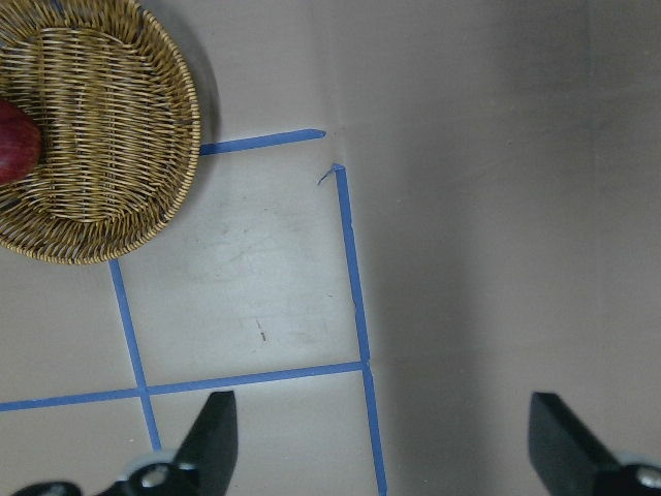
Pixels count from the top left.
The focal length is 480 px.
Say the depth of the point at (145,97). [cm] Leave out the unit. 44.6
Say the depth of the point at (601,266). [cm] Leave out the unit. 46.8
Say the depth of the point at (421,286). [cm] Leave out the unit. 47.7
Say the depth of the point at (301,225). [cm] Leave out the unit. 46.9
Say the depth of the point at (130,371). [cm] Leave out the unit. 50.3
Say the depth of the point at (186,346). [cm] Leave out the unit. 49.7
